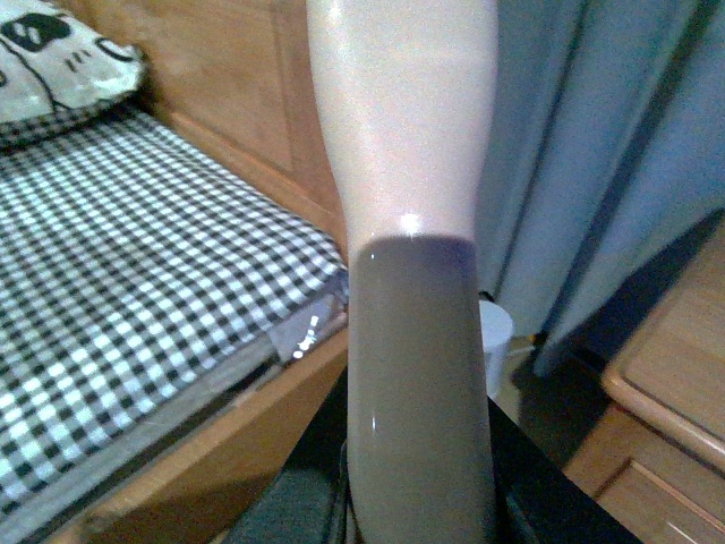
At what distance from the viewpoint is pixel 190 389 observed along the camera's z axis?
16.28 inches

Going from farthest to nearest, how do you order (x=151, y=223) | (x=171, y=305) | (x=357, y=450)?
(x=151, y=223) → (x=171, y=305) → (x=357, y=450)

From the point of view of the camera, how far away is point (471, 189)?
83mm

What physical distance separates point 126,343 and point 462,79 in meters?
0.437

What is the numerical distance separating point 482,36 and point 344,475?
0.082m

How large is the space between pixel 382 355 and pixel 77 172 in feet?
2.505

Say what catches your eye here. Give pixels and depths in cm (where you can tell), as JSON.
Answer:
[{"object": "wooden nightstand", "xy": [680, 374], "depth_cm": 40.7}, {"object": "brush", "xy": [412, 215], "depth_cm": 7.7}, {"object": "small white bin", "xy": [494, 340]}]

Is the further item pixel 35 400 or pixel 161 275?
pixel 161 275

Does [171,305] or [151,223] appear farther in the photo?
[151,223]

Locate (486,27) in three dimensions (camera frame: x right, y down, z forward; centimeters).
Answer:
(2.4, -4.8, 8.7)

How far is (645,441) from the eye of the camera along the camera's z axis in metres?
0.388

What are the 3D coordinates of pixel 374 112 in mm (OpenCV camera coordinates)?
(2, -30, 82)

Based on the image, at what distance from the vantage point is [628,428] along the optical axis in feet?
1.301

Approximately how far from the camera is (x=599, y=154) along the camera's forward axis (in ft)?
2.196

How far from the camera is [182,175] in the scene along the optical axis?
65.8 centimetres

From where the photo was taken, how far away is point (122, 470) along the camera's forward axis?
0.373 metres

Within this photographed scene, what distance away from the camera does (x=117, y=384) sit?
40.4 cm

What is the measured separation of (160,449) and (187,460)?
2.5 centimetres
